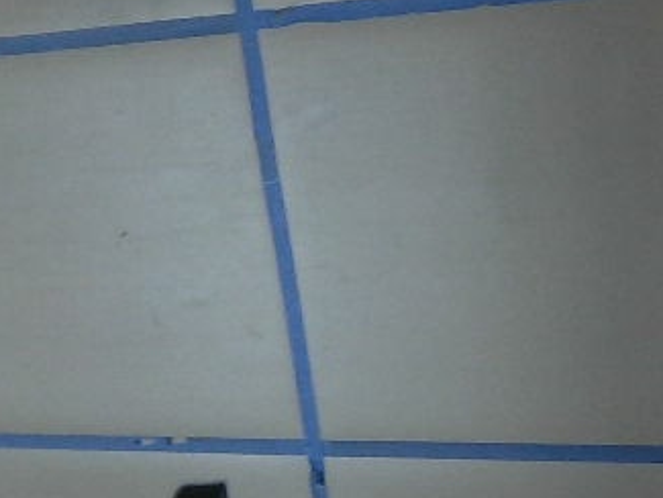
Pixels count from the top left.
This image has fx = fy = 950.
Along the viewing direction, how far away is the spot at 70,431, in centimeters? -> Its depth is about 60.6cm.
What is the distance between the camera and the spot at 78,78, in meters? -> The camera is 0.524m from the spot at 78,78.
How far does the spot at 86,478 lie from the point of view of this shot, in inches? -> Estimated at 24.1in.
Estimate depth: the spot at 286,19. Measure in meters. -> It's about 0.474m away.
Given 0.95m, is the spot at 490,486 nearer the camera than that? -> yes
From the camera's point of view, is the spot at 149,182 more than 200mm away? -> yes
